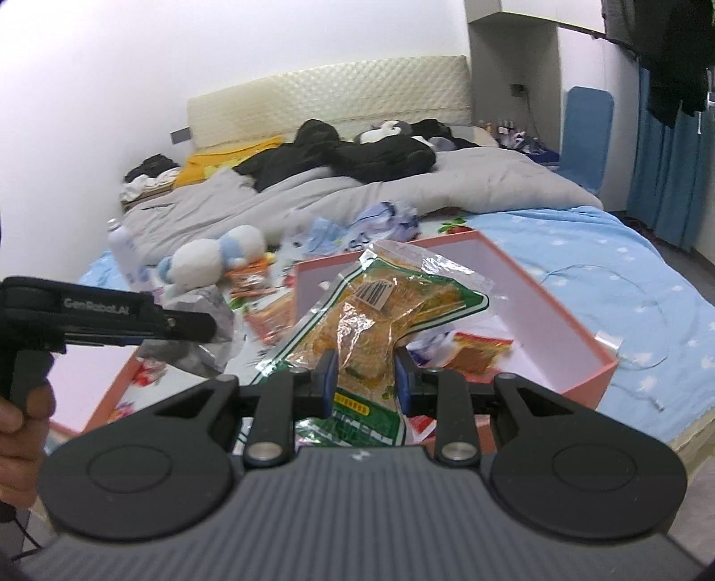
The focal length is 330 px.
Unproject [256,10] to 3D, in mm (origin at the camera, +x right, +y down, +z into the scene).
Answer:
(-676, -1689, 1525)

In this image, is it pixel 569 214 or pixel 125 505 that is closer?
pixel 125 505

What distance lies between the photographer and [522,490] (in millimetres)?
42

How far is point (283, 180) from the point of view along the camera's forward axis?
1012 mm

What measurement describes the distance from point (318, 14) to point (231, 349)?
2170 millimetres

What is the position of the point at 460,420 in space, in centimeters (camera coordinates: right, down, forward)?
(2.2, 3.2, 6.7)

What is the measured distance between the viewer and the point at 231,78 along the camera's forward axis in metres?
1.76

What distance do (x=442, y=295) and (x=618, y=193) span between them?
244.5cm

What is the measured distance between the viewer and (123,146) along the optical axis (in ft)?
5.48

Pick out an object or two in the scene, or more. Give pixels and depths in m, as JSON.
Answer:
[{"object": "grey duvet", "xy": [402, 196], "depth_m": 0.827}]

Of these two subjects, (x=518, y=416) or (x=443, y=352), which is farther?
(x=443, y=352)

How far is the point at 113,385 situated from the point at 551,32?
229.5cm

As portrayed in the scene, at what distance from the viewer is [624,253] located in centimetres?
61.0

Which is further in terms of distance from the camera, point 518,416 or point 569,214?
point 569,214

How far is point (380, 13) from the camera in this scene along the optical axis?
159.0 centimetres

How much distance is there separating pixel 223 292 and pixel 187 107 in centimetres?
179.9

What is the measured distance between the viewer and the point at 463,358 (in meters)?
0.42

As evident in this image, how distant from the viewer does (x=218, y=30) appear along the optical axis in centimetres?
156.7
